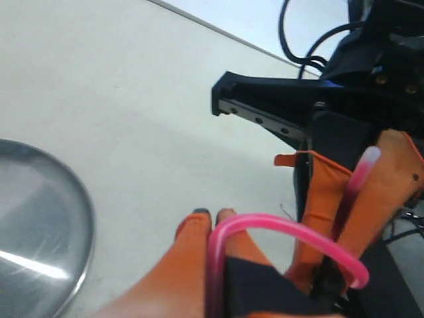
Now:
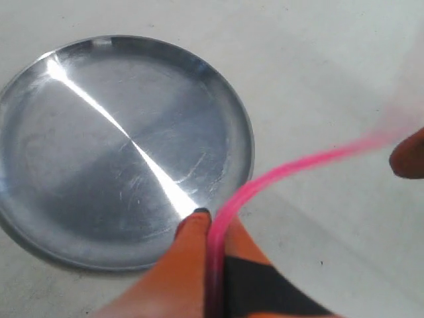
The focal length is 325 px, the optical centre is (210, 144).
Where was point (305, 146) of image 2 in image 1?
[145, 202]
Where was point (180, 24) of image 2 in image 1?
[11, 120]
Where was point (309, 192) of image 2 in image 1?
[153, 241]
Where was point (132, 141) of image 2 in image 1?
out of view
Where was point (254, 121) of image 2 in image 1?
[96, 192]
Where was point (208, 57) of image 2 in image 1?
[43, 145]
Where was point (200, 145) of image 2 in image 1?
[42, 228]
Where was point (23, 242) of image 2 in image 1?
out of view
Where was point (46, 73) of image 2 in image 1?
out of view
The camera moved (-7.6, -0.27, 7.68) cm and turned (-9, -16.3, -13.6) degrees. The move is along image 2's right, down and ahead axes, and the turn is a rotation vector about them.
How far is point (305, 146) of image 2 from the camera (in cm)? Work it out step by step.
In image 1: (145, 202)
Lens distortion: small
With the camera's turn undone = (145, 202) rotated by (9, 16.3, 13.6) degrees = (233, 144)
Shift in x = 233 - 305 = -72 px
Pixels from centre = 233 - 210 = 23 px
Depth = (focal length * move right - pixels from centre * move ahead) / shift = (325 * (-7.6) - 23 * 7.68) / (-72) = (-2470 - 176.64) / (-72) = -2646.64 / (-72) = 36.8 cm
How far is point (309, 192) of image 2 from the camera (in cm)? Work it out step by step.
In image 1: (153, 241)
Lens distortion: small
With the camera's turn undone = (153, 241) rotated by (9, 16.3, 13.6) degrees = (232, 182)
Shift in x = 232 - 309 = -77 px
Pixels from centre = 232 - 210 = 22 px
Depth = (focal length * move right - pixels from centre * move ahead) / shift = (325 * (-7.6) - 22 * 7.68) / (-77) = (-2470 - 168.96) / (-77) = -2638.96 / (-77) = 34.3 cm
